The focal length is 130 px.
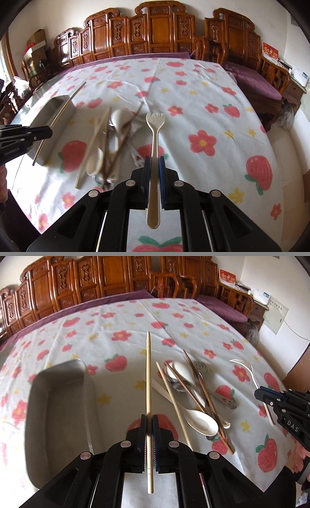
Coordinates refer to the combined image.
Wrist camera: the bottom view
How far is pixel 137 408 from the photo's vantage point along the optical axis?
0.21 metres

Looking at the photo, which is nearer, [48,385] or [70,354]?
[48,385]

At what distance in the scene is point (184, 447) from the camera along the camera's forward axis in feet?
0.24

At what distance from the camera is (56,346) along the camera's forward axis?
305 millimetres

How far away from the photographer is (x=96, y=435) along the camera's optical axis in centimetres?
14.9

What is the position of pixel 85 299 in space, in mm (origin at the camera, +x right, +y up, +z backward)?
(-611, 748, -870)

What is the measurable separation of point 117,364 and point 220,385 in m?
0.22

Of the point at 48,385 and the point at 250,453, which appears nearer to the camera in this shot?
the point at 250,453

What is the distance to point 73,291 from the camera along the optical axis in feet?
2.50

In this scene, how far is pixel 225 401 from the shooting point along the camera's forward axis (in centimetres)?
22.1

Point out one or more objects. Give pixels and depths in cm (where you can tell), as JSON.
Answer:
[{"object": "white plastic fork", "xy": [249, 370]}, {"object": "pale bamboo chopstick", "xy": [148, 378]}, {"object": "metal tray", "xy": [44, 411], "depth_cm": 17.7}, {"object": "white soup spoon", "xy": [202, 422], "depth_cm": 19.5}, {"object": "flowered tablecloth", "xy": [112, 312], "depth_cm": 42.9}]

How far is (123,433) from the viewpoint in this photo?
181 millimetres

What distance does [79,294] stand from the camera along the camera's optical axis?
2.666 feet

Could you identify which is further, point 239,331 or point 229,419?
point 239,331

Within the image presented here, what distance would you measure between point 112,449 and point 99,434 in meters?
0.12

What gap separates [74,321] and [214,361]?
50.9cm

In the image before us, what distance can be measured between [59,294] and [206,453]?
1.40m

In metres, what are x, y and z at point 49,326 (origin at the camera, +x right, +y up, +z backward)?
(-0.468, 0.254, -0.396)
